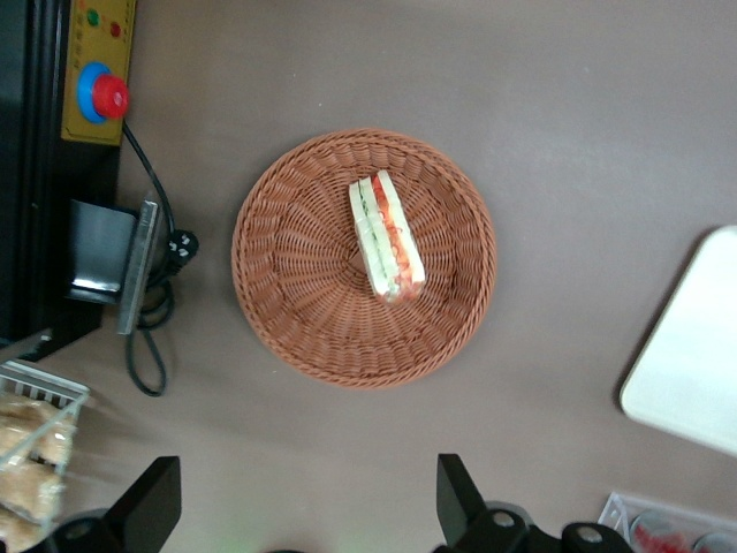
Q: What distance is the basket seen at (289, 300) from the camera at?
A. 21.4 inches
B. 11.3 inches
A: A
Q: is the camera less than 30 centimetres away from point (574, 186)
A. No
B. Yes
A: A
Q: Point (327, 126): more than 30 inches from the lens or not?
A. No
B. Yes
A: A
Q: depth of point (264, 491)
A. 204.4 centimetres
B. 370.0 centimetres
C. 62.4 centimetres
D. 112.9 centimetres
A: C
